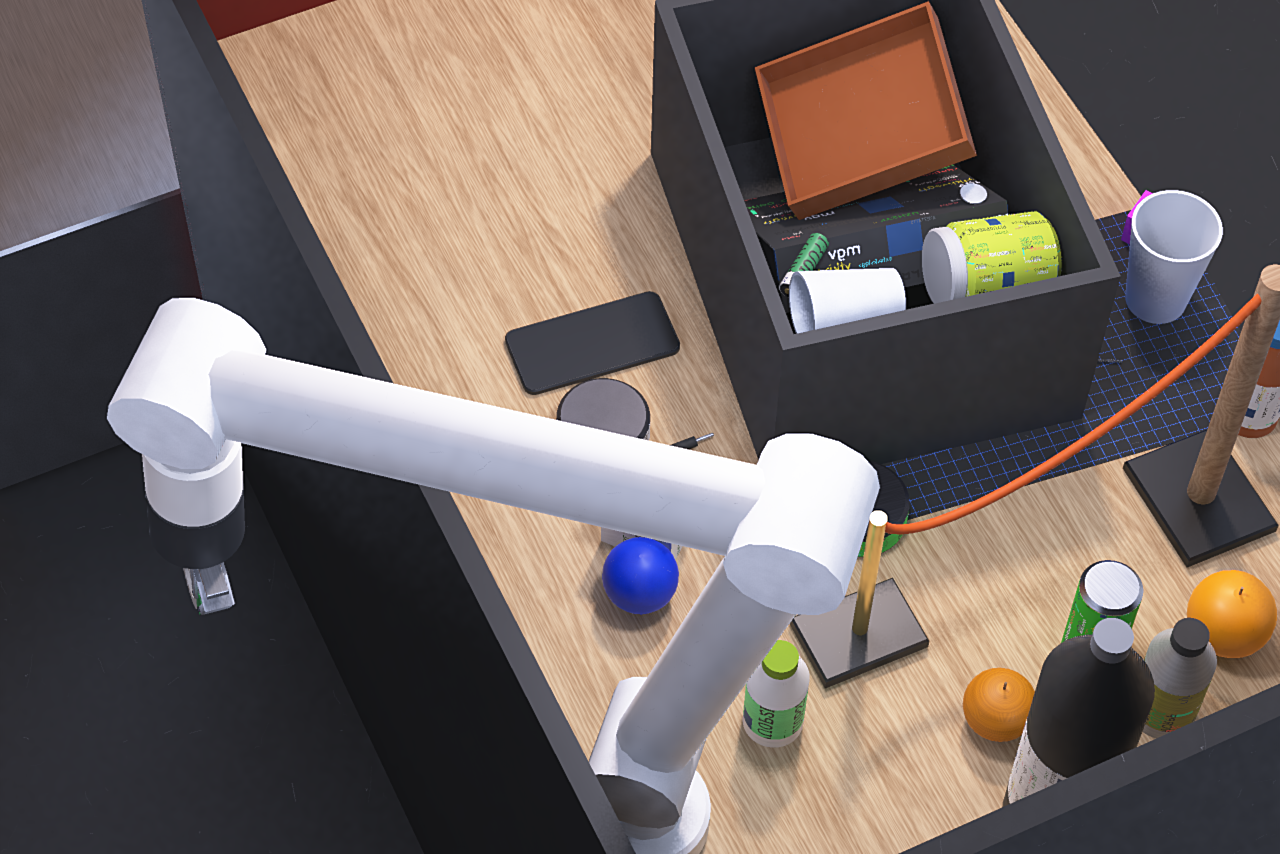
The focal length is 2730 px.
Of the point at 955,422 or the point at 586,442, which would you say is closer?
the point at 586,442

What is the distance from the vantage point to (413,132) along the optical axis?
2.677m

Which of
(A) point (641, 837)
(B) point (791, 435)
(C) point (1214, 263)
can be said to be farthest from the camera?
(C) point (1214, 263)

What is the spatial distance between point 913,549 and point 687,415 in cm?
24.4

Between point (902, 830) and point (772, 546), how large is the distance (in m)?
0.592

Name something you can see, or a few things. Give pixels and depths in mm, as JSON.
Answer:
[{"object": "bottle", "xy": [776, 697], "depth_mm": 2246}, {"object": "plug", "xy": [691, 442], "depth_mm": 2472}]

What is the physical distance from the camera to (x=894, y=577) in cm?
240.9

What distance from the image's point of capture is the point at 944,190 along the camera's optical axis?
8.201ft

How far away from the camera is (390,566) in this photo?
98.82 inches

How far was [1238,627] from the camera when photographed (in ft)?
7.600

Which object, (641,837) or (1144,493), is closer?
(641,837)

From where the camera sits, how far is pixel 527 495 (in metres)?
1.837

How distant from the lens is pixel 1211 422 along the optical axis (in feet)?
7.702

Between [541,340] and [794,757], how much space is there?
478mm

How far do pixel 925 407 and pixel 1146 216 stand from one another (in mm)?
298

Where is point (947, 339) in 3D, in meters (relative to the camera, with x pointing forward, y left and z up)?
(2.327, -0.262, 0.075)

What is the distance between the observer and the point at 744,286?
236.8 cm

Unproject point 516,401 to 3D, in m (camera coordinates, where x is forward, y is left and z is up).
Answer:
(2.505, 0.113, 0.023)
